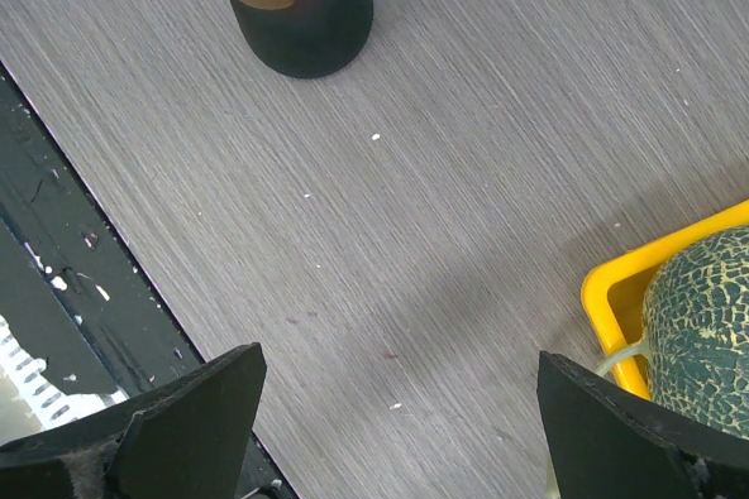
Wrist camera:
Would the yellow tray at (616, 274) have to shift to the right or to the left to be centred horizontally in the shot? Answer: Left
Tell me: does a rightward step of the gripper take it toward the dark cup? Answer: No
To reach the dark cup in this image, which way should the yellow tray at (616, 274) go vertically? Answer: Up
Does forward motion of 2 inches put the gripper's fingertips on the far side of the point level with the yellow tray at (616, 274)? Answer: No
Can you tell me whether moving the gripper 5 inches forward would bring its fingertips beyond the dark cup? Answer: No
